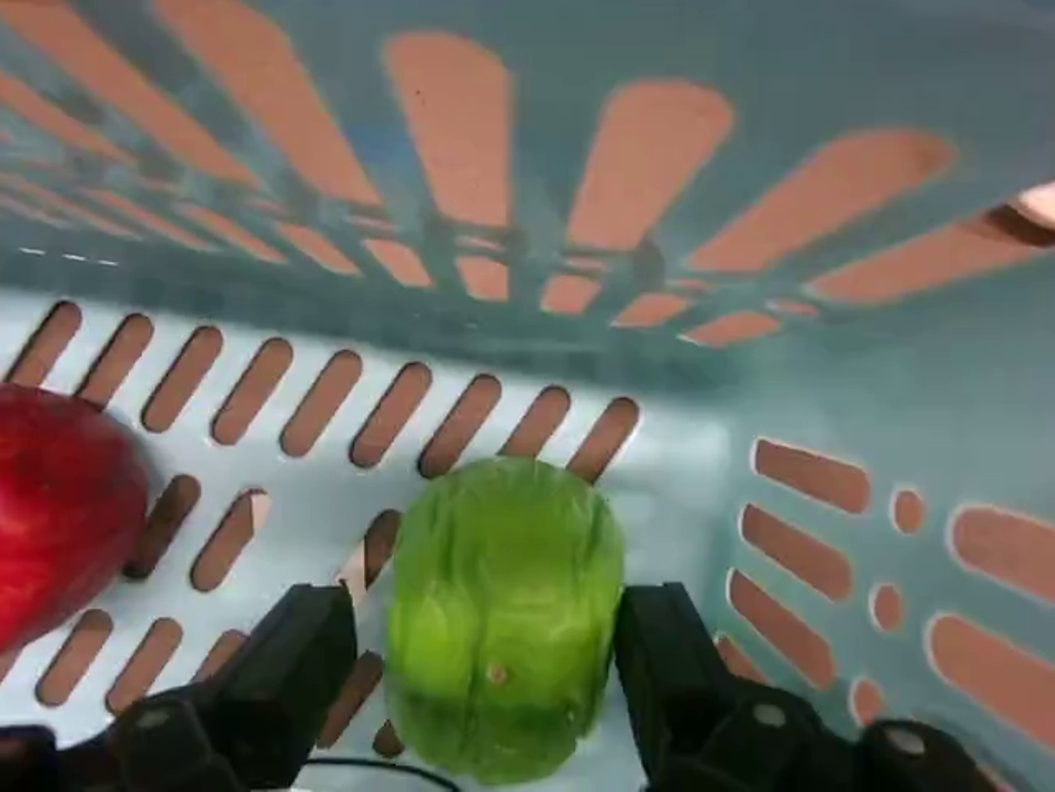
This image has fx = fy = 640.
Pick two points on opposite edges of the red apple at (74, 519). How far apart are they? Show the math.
Real size: about 5.9 cm
Endpoints: (74, 398), (74, 612)
Size in the image = 612 - 398 = 214 px
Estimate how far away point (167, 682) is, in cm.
20.3
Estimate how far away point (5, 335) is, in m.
0.194
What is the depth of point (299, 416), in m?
0.198
